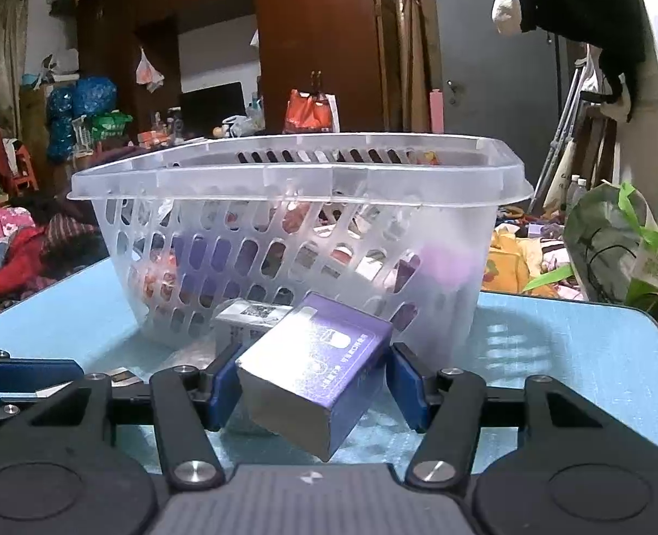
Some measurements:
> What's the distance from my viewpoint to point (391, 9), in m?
around 2.22 m
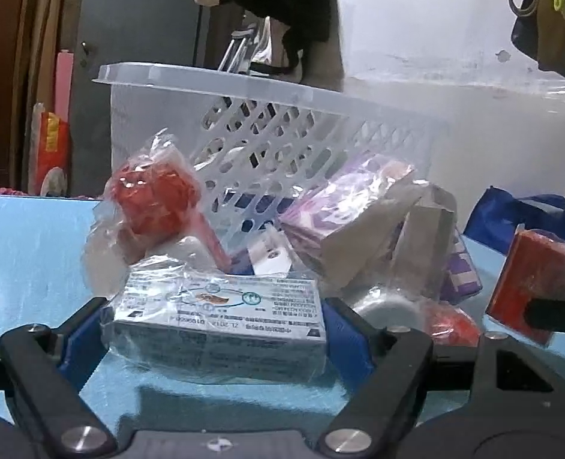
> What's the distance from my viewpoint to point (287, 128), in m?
around 0.28 m
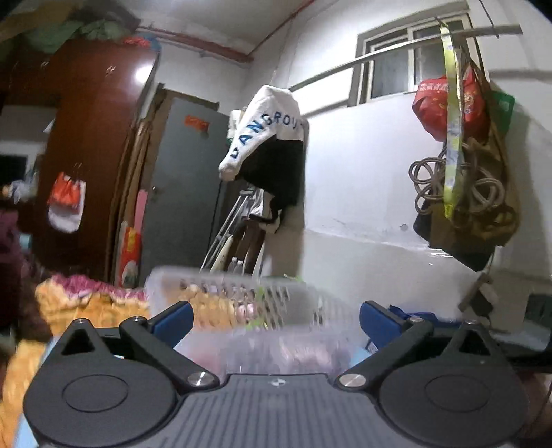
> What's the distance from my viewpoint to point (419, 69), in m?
around 0.89 m
